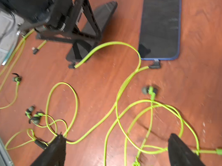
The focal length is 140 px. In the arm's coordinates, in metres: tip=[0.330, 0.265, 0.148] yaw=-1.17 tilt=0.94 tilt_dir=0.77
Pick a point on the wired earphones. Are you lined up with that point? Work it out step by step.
Wired earphones: pixel (114, 43)
Spot straight below the gripper: (159, 133)
Offset right in the picture: about -0.075 m
Offset up in the picture: about 0.156 m
Picture right, in the arm's axes = (cos(yaw), sin(yaw)) = (cos(-1.17), sin(-1.17)) = (0.390, -0.921)
Picture up, in the arm's axes = (-sin(yaw), cos(yaw)) = (0.921, 0.390)
Move = offset right * picture right + offset up * picture up = -0.075 * (0.390, -0.921) + 0.156 * (0.921, 0.390) = (0.114, 0.130) m
Target = tip + move = (0.330, 0.265) + (0.114, 0.130) = (0.444, 0.395) m
Distance to move = sqrt(0.114^2 + 0.130^2) = 0.173 m
Lined up (within 0.02 m)? 0.173 >= 0.02, so no
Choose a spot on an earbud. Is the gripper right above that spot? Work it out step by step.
Earbud: pixel (149, 90)
Spot straight below the gripper: (159, 133)
Offset right in the picture: about -0.007 m
Offset up in the picture: about 0.057 m
Picture right, in the arm's axes = (cos(yaw), sin(yaw)) = (cos(-1.17), sin(-1.17)) = (0.390, -0.921)
Picture up, in the arm's axes = (-sin(yaw), cos(yaw)) = (0.921, 0.390)
Move = offset right * picture right + offset up * picture up = -0.007 * (0.390, -0.921) + 0.057 * (0.921, 0.390) = (0.050, 0.029) m
Target = tip + move = (0.330, 0.265) + (0.050, 0.029) = (0.380, 0.294) m
Distance to move = sqrt(0.050^2 + 0.029^2) = 0.058 m
Lined up (within 0.02 m)? 0.058 >= 0.02, so no
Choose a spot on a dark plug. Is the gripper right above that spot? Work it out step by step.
Dark plug: pixel (71, 65)
Spot straight below the gripper: (159, 133)
Offset right in the picture: about -0.165 m
Offset up in the picture: about 0.118 m
Picture right, in the arm's axes = (cos(yaw), sin(yaw)) = (cos(-1.17), sin(-1.17)) = (0.390, -0.921)
Picture up, in the arm's axes = (-sin(yaw), cos(yaw)) = (0.921, 0.390)
Move = offset right * picture right + offset up * picture up = -0.165 * (0.390, -0.921) + 0.118 * (0.921, 0.390) = (0.044, 0.198) m
Target = tip + move = (0.330, 0.265) + (0.044, 0.198) = (0.374, 0.463) m
Distance to move = sqrt(0.044^2 + 0.198^2) = 0.203 m
Lined up (within 0.02 m)? 0.203 >= 0.02, so no
